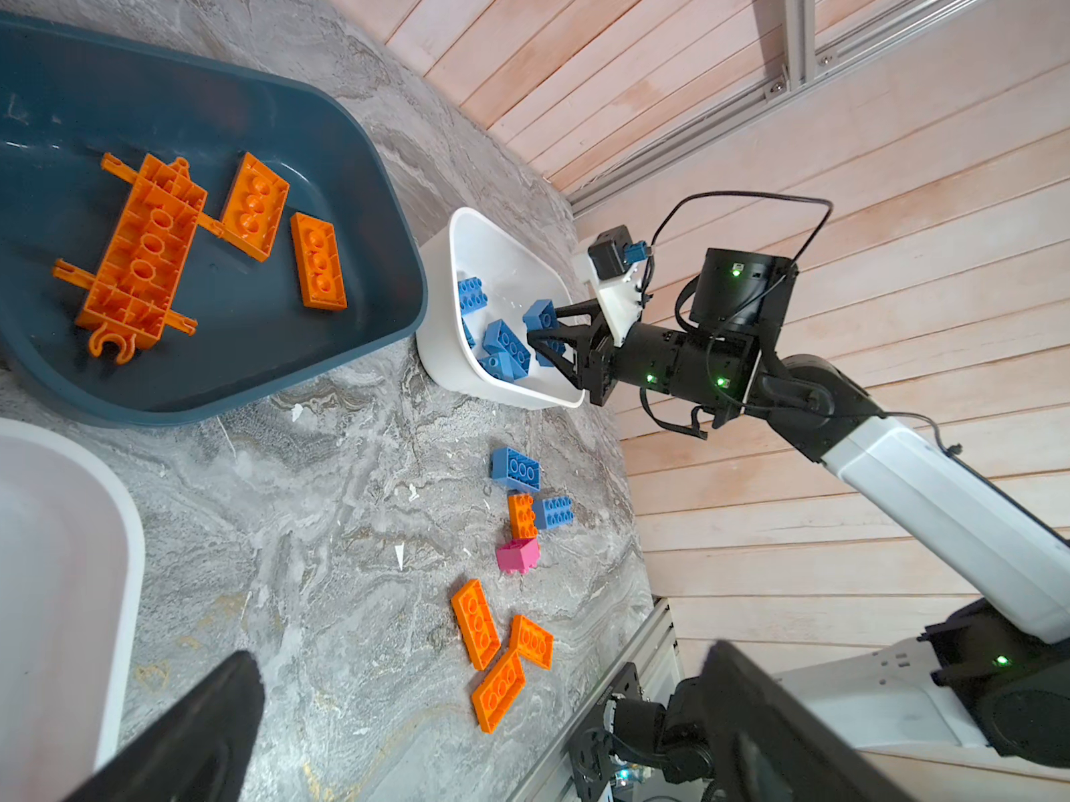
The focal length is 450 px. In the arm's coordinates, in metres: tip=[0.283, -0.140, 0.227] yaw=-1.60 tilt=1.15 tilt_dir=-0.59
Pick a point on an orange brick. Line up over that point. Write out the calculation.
Orange brick: at (473, 611)
Spot straight below the gripper: (138, 649)
Gap right in the image: about 0.244 m
Gap up in the image: about 0.020 m
Image right, in the arm's axes = (cos(yaw), sin(yaw)) = (cos(-1.60), sin(-1.60)) = (-0.029, -1.000)
Image up, in the arm's axes = (-sin(yaw), cos(yaw)) = (1.000, -0.029)
Move = gap right * image right + gap up * image up = 0.244 * (-0.029, -1.000) + 0.020 * (1.000, -0.029) = (0.013, -0.245) m
Goal = tip + move = (0.283, -0.140) + (0.013, -0.245) = (0.296, -0.385) m
Distance to move = sqrt(0.013^2 + (-0.245)^2) = 0.245 m
Lined up before the move (within 0.02 m)? 0.245 >= 0.02, so no
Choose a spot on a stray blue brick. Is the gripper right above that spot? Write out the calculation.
Stray blue brick: at (517, 472)
Spot straight below the gripper: (138, 649)
Gap right in the image: about 0.299 m
Gap up in the image: about 0.149 m
Image right, in the arm's axes = (cos(yaw), sin(yaw)) = (cos(-1.60), sin(-1.60)) = (-0.029, -1.000)
Image up, in the arm's axes = (-sin(yaw), cos(yaw)) = (1.000, -0.029)
Move = gap right * image right + gap up * image up = 0.299 * (-0.029, -1.000) + 0.149 * (1.000, -0.029) = (0.140, -0.303) m
Goal = tip + move = (0.283, -0.140) + (0.140, -0.303) = (0.423, -0.443) m
Distance to move = sqrt(0.140^2 + (-0.303)^2) = 0.334 m
Lined up (within 0.02 m)? 0.334 >= 0.02, so no
